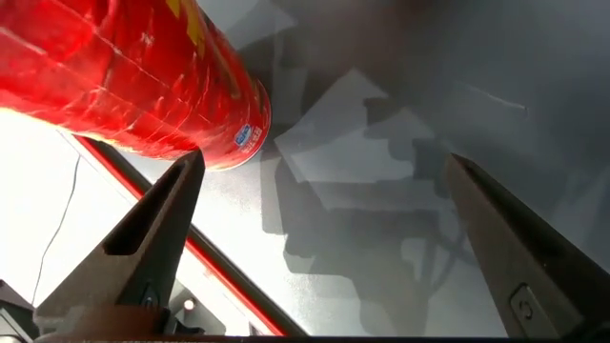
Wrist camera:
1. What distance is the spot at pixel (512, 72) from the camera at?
208 millimetres
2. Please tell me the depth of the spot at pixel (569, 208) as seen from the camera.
198 millimetres
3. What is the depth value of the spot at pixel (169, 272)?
91 millimetres
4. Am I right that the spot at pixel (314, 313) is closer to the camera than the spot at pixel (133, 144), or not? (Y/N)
N
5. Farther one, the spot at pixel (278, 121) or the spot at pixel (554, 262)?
The spot at pixel (278, 121)
